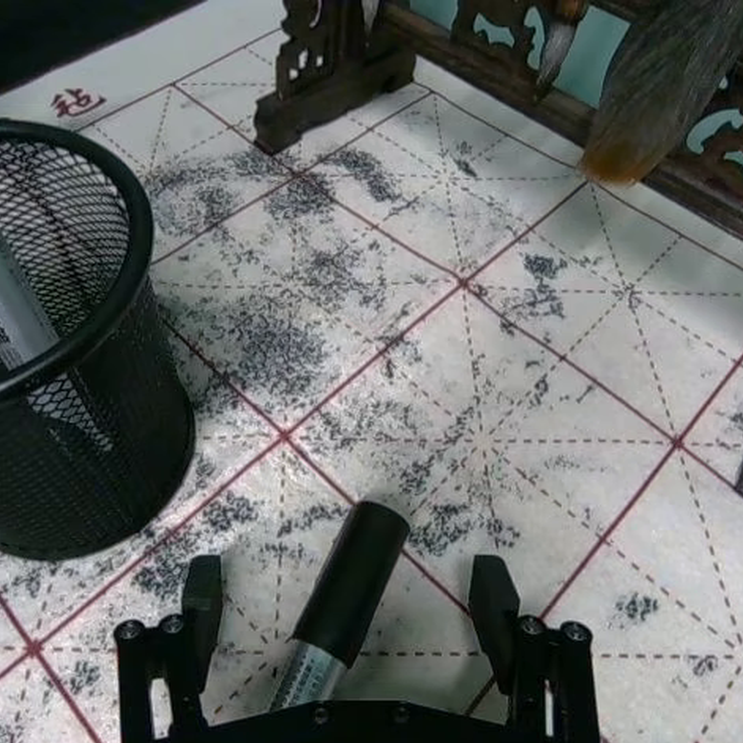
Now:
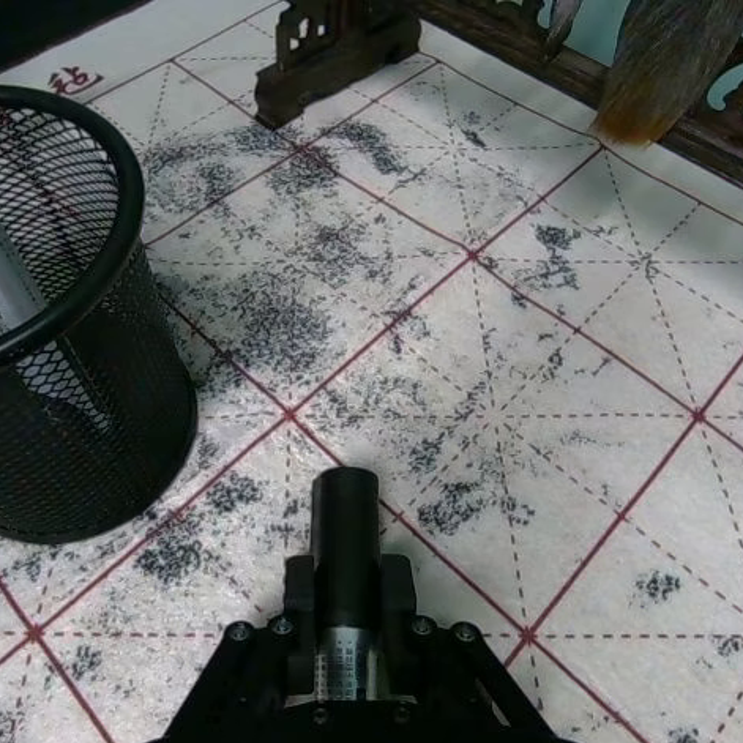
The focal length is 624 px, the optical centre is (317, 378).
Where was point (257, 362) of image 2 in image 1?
[254, 384]
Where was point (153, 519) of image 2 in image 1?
[151, 537]
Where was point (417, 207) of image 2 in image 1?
[410, 234]
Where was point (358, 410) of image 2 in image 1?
[351, 433]
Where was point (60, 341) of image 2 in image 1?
[71, 371]
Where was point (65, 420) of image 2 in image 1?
[72, 444]
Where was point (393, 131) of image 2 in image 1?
[388, 159]
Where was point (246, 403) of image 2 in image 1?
[243, 424]
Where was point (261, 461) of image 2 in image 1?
[256, 481]
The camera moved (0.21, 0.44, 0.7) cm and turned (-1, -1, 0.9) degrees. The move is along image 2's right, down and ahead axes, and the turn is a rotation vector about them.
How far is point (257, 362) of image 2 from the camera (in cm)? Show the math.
Match in image 1: (254, 384)
Lens distortion: small
Without the rotation = (254, 384) rotated by (1, 1, -0.9) degrees = (265, 374)
Disparity in y = 374 - 362 = 12 px
Pixels from centre = 374 - 378 = -4 px
Depth = (focal length * move down - pixels from centre * move ahead) / disparity = (624 * 0.44 - (-4) * 0.7) / 12 = (274.56 - (-2.8)) / 12 = 277.36 / 12 = 23.1 cm
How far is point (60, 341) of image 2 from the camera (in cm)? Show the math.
Match in image 1: (71, 371)
Lens distortion: small
Without the rotation = (71, 371) rotated by (1, 1, -0.9) degrees = (83, 364)
Disparity in x = 83 - 60 = 23 px
Pixels from centre = 83 - 317 = -234 px
Depth = (focal length * move right - pixels from centre * move ahead) / disparity = (624 * 0.21 - (-234) * 0.7) / 23 = (131.04 - (-163.8)) / 23 = 294.84 / 23 = 12.8 cm
